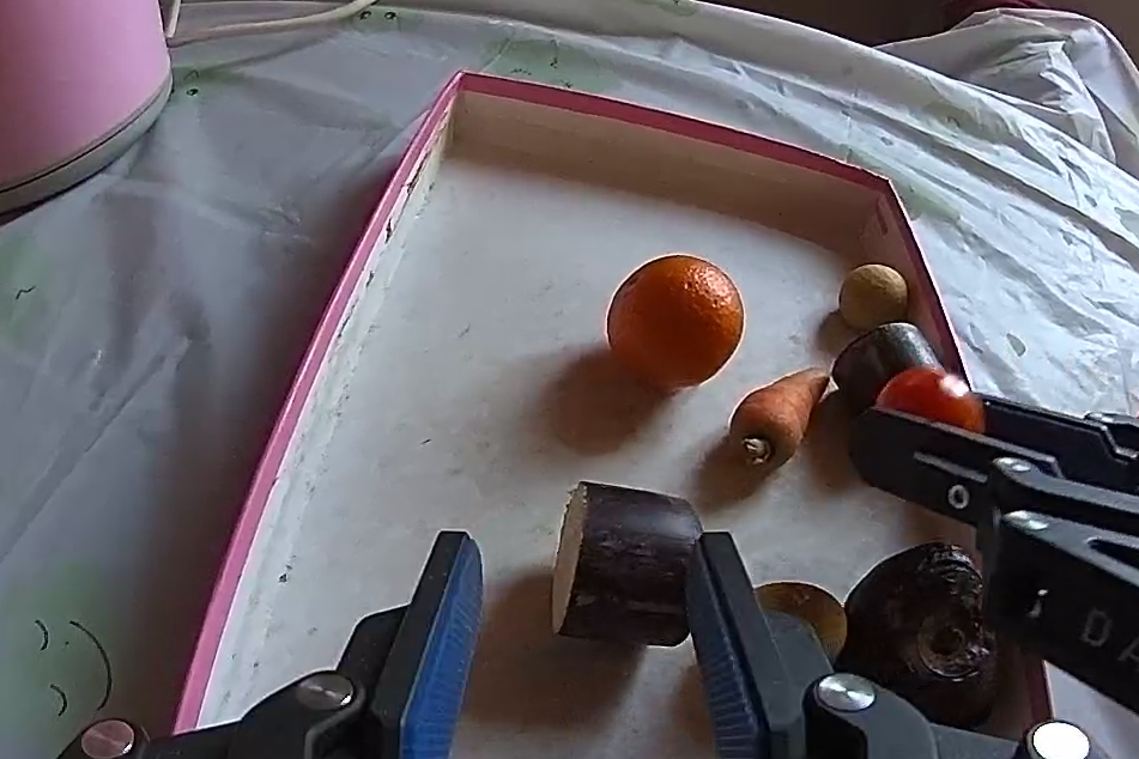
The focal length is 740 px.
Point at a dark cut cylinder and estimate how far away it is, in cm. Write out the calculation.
Position in the image: (626, 581)
Opposite edges: (615, 644), (637, 489)
Size in pixels = sqrt((637 - 615)^2 + (644 - 489)^2) = 157 px
True size ≈ 3.3 cm
Distance from the camera = focal length * true size / size in pixels = 740 * 3.3 / 157 = 15.6 cm
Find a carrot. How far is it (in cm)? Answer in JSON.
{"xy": [780, 419], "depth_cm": 19.7}
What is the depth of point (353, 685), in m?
0.08
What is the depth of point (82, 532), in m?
0.16
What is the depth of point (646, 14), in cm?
40.2
